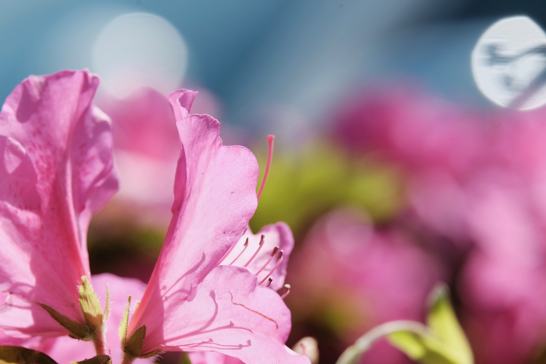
The depth of the pink petal at (x=199, y=212) is 15 cm.
